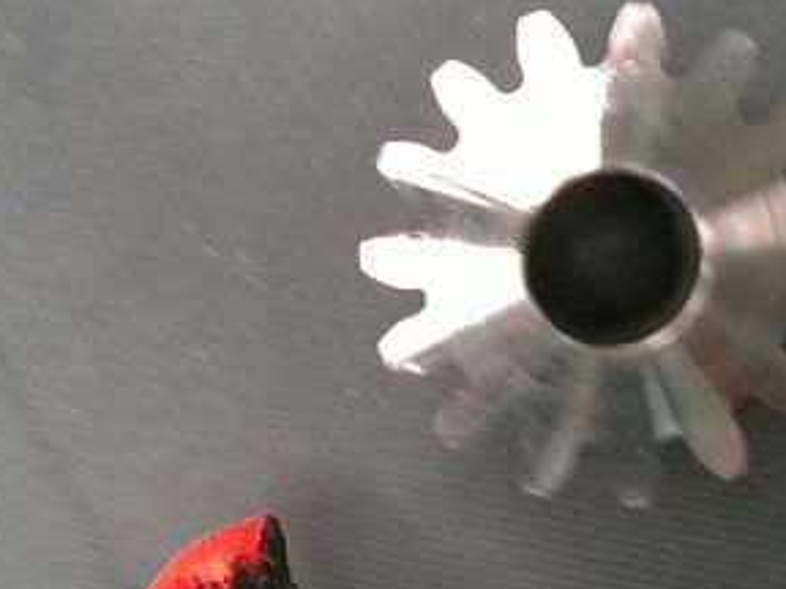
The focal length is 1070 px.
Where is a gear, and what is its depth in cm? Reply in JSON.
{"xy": [607, 265], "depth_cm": 9.1}
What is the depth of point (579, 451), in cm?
9.2
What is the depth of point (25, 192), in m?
0.12
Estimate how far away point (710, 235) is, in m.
0.09
